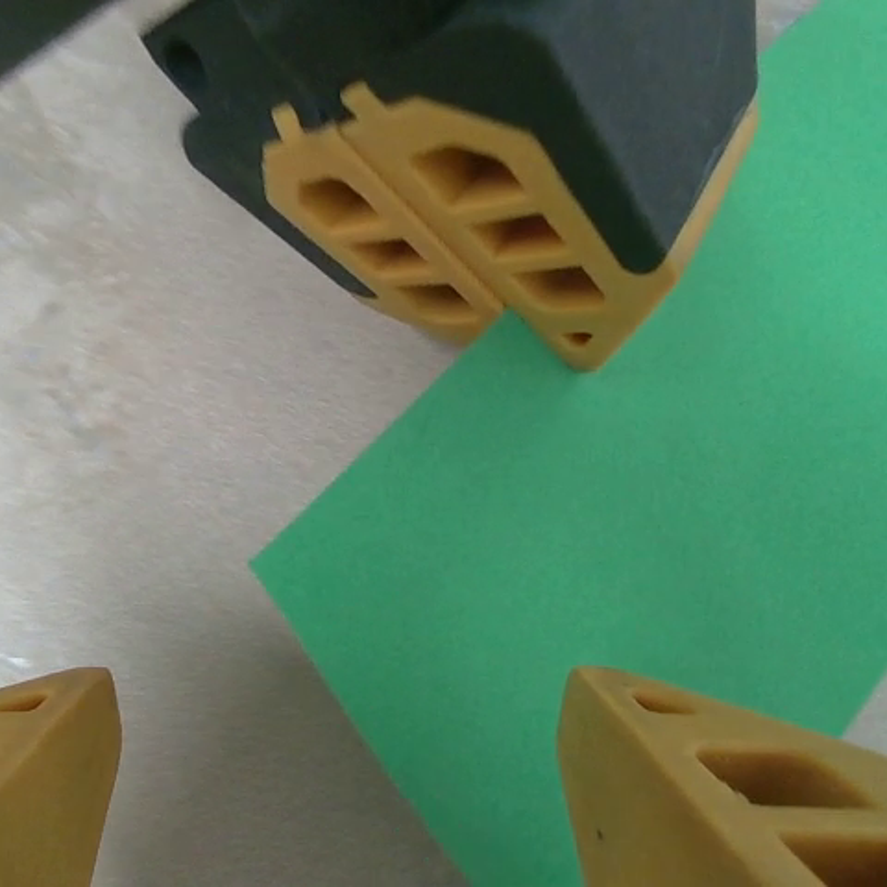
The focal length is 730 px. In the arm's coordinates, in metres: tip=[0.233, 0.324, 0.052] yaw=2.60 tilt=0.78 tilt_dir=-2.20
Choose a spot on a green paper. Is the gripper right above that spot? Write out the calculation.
Green paper: pixel (699, 516)
Spot straight below the gripper: (329, 695)
Offset right in the picture ≈ 0.069 m
Offset up in the picture ≈ 0.031 m
Picture right, in the arm's axes = (cos(yaw), sin(yaw)) = (cos(2.60), sin(2.60)) = (-0.857, 0.516)
Picture up, in the arm's axes = (-sin(yaw), cos(yaw)) = (-0.516, -0.857)
Move = offset right × picture right + offset up × picture up = 0.069 × (-0.857, 0.516) + 0.031 × (-0.516, -0.857) = (-0.075, 0.009) m
Target = tip + move = (0.233, 0.324) + (-0.075, 0.009) = (0.158, 0.333) m
Distance to move = √((-0.075)² + 0.009²) = 0.076 m
Lined up (within 0.02 m)? 0.076 ≥ 0.02, so no
